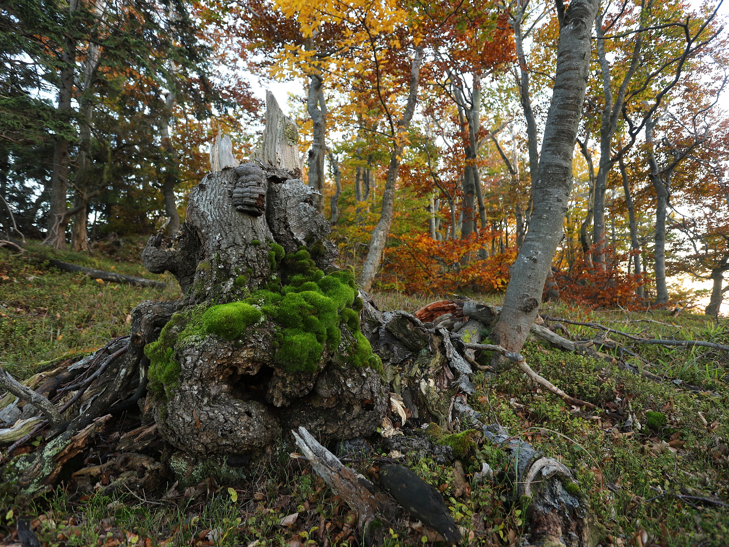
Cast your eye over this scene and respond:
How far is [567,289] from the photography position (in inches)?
425

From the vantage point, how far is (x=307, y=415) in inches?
106

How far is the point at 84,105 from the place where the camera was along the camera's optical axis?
10.9 meters

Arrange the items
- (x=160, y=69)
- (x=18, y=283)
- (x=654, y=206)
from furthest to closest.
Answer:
(x=654, y=206) > (x=160, y=69) > (x=18, y=283)

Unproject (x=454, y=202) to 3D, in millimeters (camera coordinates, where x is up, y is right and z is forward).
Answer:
(3567, 4578, 16192)

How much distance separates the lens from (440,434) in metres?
2.77

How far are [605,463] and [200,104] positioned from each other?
1431 cm

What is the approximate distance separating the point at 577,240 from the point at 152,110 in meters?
25.5

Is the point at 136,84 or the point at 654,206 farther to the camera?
the point at 654,206

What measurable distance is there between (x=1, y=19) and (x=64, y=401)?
8.66m

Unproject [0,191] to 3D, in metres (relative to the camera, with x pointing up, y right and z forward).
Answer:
(2.90, -12.79, 11.95)

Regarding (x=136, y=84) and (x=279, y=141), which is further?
(x=136, y=84)

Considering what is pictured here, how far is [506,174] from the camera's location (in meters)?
22.6

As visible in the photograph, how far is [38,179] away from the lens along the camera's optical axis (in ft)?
41.1

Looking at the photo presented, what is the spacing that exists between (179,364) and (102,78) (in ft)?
42.0

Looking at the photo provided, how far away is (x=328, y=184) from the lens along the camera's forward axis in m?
29.4

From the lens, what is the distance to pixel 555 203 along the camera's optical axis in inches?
162

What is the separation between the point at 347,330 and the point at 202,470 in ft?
4.89

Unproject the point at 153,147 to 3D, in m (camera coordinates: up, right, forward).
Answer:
(4.76, -7.94, 12.60)

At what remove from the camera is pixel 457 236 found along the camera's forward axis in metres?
20.8

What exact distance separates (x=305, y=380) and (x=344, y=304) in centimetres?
75

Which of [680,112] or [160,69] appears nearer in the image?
[160,69]

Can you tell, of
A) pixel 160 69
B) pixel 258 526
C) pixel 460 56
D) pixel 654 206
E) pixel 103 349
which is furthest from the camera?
pixel 654 206
